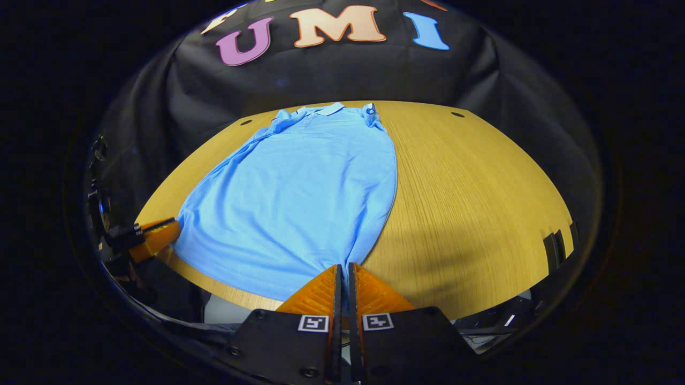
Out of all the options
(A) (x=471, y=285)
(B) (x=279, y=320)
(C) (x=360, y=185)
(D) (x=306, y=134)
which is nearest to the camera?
(B) (x=279, y=320)

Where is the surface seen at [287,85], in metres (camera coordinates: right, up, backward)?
(-0.234, 0.527, -0.540)

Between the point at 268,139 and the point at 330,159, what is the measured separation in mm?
203

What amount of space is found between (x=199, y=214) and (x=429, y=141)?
0.460 meters

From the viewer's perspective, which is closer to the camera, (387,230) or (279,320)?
(279,320)

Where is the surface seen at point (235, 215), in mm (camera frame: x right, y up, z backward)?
(-149, -29, -201)

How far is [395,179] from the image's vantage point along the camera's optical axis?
227 millimetres

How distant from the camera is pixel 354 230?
17.4 cm

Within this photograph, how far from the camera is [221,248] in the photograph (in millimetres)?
163

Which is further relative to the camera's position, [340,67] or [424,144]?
[340,67]

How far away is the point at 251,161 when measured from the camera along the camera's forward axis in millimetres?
299

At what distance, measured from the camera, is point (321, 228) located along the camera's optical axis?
7.20 inches

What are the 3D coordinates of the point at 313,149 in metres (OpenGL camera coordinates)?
(-0.055, 0.099, -0.304)

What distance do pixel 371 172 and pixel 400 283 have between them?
6.71 inches

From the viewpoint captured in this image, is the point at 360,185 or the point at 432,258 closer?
the point at 432,258

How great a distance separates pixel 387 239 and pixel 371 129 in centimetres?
29.1

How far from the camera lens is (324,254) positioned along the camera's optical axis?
159 millimetres

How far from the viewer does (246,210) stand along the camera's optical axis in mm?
207

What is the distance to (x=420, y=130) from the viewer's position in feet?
1.150

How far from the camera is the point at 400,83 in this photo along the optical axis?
0.518 metres

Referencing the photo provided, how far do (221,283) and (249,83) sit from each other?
80.1 cm

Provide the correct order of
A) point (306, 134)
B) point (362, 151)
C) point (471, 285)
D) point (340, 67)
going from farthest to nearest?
point (340, 67), point (306, 134), point (362, 151), point (471, 285)

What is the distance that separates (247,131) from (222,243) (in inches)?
18.43
